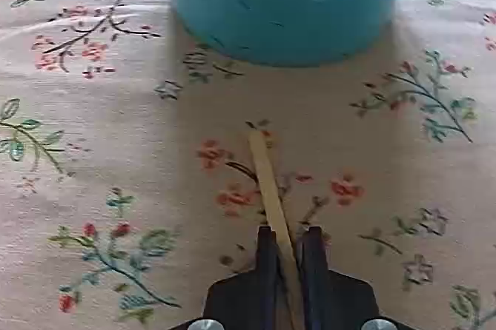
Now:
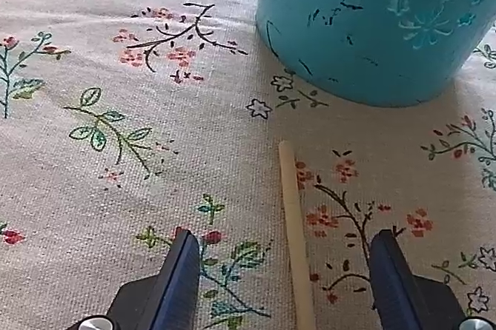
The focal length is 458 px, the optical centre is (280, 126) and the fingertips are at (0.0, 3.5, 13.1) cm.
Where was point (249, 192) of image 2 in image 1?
[158, 179]
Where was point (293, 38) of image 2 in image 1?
[197, 12]
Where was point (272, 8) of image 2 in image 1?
out of view
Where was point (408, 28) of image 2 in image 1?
out of view
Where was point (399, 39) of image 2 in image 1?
out of view
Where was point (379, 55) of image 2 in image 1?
[278, 14]
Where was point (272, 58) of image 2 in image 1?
[185, 35]
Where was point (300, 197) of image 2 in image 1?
[211, 177]
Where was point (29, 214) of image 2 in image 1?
out of view
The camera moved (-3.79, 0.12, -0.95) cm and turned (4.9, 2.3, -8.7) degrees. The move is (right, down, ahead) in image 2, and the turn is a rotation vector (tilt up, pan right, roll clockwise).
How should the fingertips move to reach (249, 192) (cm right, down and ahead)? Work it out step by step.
Same point in image 1: (158, 179)
Lens distortion: small
With the camera's turn undone = (158, 179) rotated by (-4.9, -2.3, 8.7) degrees = (127, 199)
Shift in x = 127 - 249 = -122 px
Pixels from centre = 127 - 280 = -153 px
Depth = (focal length * move right - pixels from centre * move ahead) / shift = (458 * (-3.79) - (-153) * (-0.95)) / (-122) = (-1735.82 - 145.35) / (-122) = -1881.17 / (-122) = 15.4 cm
Right of the camera = (x - centre x) * depth / focal length = (249 - 280) * 15.4 / 458 = -1.0 cm
Down from the camera = (y - centre y) * depth / focal length = (192 - 126) * 15.4 / 458 = 2.2 cm
From the fingertips = (right, down, depth) - fingertips = (-1.0, 2.2, 15.4) - (0.0, 3.5, 13.1) = (-1.0, -1.3, 2.3) cm
Between the fingers? no
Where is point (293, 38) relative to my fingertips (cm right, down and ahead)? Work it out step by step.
Same point in image 1: (197, 12)
Lens distortion: small
With the camera's turn undone = (197, 12) rotated by (-4.9, -2.3, 8.7) degrees = (195, 40)
Shift in x = 195 - 293 = -98 px
Pixels from centre = 195 - 280 = -85 px
Depth = (focal length * move right - pixels from centre * move ahead) / shift = (458 * (-3.79) - (-85) * (-0.95)) / (-98) = (-1735.82 - 80.75) / (-98) = -1816.57 / (-98) = 18.5 cm
Right of the camera = (x - centre x) * depth / focal length = (293 - 280) * 18.5 / 458 = 0.5 cm
Down from the camera = (y - centre y) * depth / focal length = (38 - 126) * 18.5 / 458 = -3.6 cm
From the fingertips = (right, down, depth) - fingertips = (0.5, -3.6, 18.5) - (0.0, 3.5, 13.1) = (0.5, -7.1, 5.4) cm
Between the fingers? no
